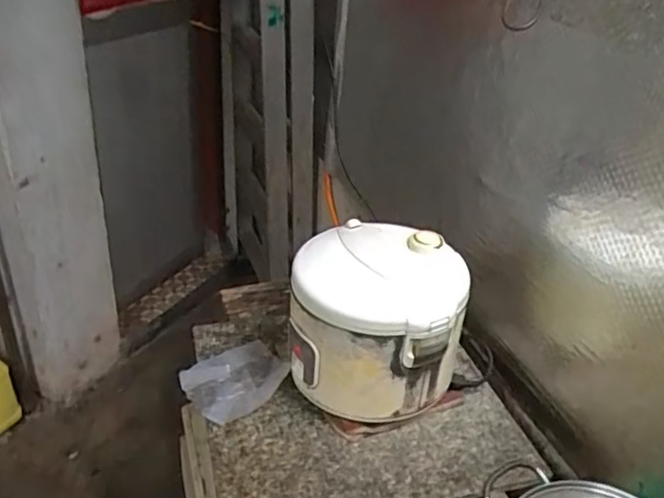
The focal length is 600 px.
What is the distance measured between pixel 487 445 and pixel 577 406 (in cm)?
15.0

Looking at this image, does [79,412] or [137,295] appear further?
[137,295]

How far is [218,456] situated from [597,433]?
0.549m

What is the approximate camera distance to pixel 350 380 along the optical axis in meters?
0.855

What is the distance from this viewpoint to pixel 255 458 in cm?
85.8

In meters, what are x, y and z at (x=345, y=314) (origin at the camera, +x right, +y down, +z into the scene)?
(0.018, 0.087, 0.808)

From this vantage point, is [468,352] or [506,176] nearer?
[506,176]

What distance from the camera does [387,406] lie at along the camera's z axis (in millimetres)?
877

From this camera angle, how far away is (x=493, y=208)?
1021mm

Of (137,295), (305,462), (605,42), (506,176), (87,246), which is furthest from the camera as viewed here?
(137,295)

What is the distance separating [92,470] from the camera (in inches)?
67.17

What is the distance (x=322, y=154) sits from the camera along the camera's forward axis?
1870 mm

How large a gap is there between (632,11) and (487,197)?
14.72 inches

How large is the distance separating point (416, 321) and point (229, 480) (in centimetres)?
33.9

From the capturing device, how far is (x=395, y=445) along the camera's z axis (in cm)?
89.3

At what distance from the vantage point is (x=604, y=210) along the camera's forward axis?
78.2 centimetres

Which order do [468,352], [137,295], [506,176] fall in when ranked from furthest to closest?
[137,295], [468,352], [506,176]

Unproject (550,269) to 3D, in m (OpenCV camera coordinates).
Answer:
(0.334, 0.031, 0.915)

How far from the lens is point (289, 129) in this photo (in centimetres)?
191.7

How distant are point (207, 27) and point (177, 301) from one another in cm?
104.0

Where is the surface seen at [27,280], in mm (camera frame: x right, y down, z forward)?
(-855, 87, 1683)

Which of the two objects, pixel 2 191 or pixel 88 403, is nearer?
pixel 2 191

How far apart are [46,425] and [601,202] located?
1774 mm
